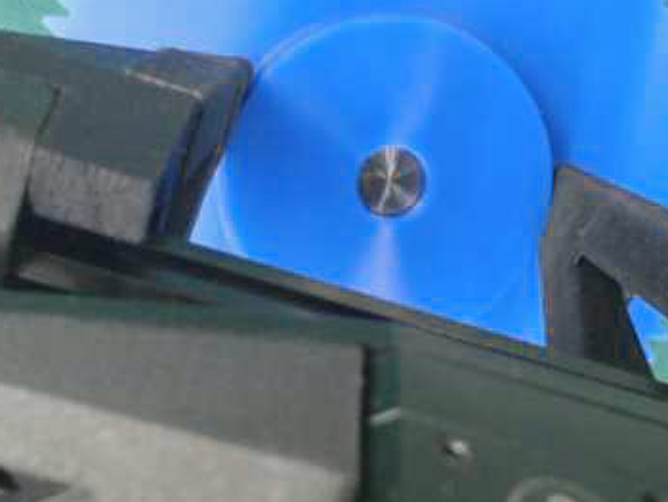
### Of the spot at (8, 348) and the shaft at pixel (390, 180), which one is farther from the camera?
the shaft at pixel (390, 180)

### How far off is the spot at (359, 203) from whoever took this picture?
0.178 m

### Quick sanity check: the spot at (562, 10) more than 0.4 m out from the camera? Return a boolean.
false

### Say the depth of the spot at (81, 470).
0.090 m

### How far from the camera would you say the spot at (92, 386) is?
0.092 m

